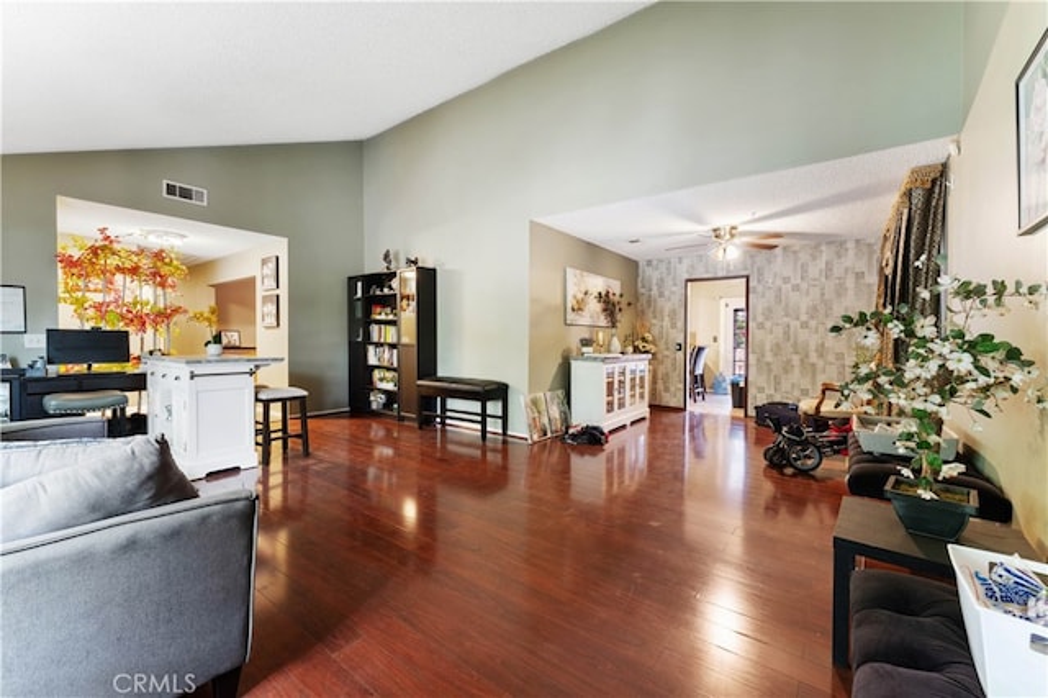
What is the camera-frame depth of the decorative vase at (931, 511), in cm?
153.6
